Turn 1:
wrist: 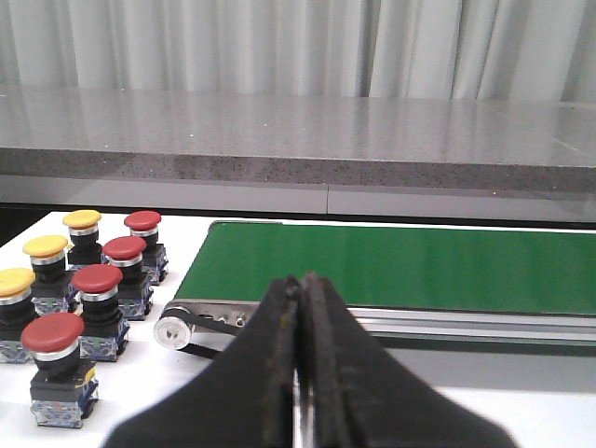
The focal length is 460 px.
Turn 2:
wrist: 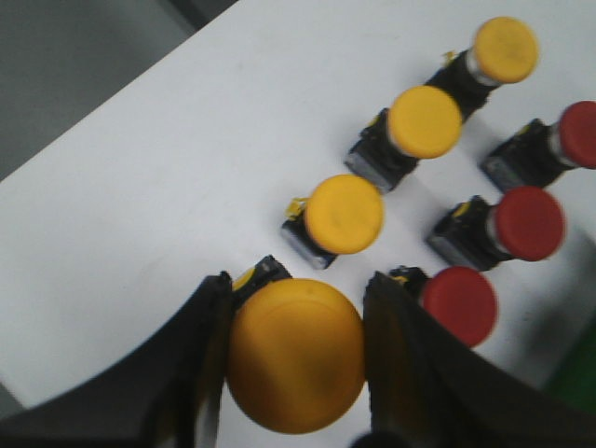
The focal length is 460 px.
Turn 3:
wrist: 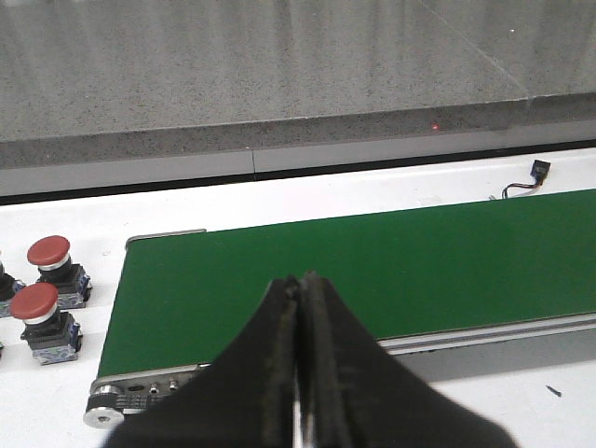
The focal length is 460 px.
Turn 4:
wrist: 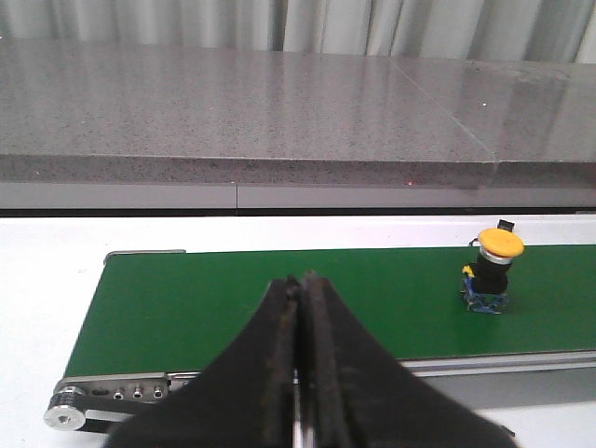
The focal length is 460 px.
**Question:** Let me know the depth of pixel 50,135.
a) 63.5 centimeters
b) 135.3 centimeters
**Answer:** a) 63.5 centimeters

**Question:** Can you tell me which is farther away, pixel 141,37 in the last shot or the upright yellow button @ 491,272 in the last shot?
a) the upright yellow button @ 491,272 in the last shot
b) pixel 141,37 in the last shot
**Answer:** b) pixel 141,37 in the last shot

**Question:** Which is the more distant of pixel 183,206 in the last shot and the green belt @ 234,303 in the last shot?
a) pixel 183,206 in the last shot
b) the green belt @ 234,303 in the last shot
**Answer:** a) pixel 183,206 in the last shot

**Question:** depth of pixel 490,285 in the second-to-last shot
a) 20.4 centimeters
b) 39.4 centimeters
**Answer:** b) 39.4 centimeters

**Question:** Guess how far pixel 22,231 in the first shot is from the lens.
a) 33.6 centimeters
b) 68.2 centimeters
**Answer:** b) 68.2 centimeters

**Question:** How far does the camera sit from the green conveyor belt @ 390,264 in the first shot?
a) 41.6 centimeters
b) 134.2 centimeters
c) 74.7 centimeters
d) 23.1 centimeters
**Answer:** a) 41.6 centimeters

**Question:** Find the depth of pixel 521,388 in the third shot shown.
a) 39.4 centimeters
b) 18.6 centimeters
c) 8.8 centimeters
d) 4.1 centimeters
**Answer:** a) 39.4 centimeters

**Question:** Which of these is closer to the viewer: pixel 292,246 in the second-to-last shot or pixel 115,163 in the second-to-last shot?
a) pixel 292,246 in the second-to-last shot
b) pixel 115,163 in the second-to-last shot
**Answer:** a) pixel 292,246 in the second-to-last shot

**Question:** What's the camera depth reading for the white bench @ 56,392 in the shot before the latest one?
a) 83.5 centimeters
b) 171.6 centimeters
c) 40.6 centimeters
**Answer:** c) 40.6 centimeters

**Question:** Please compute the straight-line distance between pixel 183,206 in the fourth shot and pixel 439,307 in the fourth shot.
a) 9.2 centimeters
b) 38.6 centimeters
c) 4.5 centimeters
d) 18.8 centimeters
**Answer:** b) 38.6 centimeters

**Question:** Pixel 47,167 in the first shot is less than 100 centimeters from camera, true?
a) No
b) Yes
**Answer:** b) Yes

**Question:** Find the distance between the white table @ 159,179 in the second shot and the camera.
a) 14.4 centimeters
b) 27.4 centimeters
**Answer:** b) 27.4 centimeters

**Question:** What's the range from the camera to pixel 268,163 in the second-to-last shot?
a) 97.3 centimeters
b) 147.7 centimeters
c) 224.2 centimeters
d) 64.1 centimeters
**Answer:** d) 64.1 centimeters

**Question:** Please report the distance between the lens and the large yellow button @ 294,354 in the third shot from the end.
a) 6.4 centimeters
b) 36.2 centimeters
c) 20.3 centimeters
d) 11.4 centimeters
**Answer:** d) 11.4 centimeters

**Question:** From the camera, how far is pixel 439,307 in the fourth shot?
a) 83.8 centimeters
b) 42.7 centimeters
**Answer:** b) 42.7 centimeters

